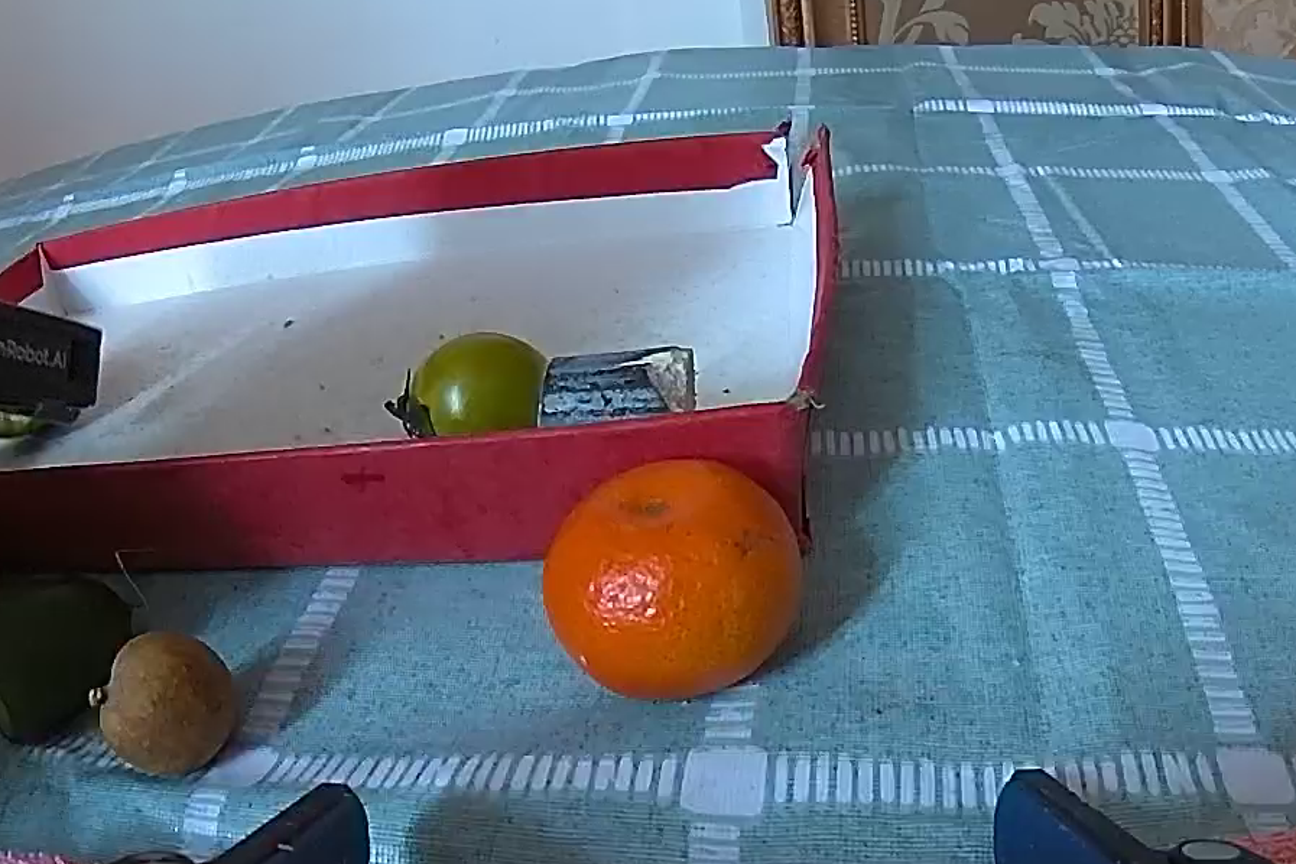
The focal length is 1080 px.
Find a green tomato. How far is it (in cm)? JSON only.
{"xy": [480, 382], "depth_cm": 24.1}
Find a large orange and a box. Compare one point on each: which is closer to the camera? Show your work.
Large orange: at (674, 571), depth: about 17.6 cm
Box: at (191, 309), depth: about 37.5 cm
Depths: 17.6 < 37.5
Answer: large orange
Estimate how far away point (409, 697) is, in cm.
20.2
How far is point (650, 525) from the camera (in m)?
0.180
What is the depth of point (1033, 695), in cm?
18.2
